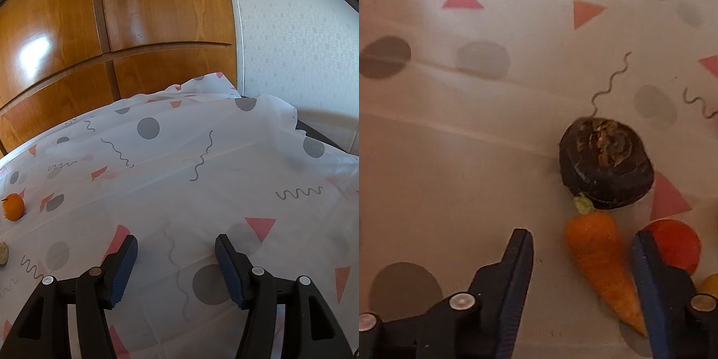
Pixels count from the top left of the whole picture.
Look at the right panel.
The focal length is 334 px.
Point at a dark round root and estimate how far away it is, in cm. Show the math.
Location: (605, 163)
Edge pixels: (558, 163), (651, 163)
Size in pixels = 651 - 558 = 93 px
Actual size ≈ 4.1 cm
Distance from the camera = focal length * actual size / size in pixels = 334 * 4.1 / 93 = 14.7 cm
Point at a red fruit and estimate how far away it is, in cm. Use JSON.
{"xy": [673, 244], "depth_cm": 12.8}
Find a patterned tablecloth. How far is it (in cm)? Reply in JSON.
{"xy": [487, 153], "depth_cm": 14.2}
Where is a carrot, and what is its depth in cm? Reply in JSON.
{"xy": [605, 263], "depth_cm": 12.2}
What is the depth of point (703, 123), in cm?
19.7
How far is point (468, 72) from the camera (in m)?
0.158
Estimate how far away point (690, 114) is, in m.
0.197
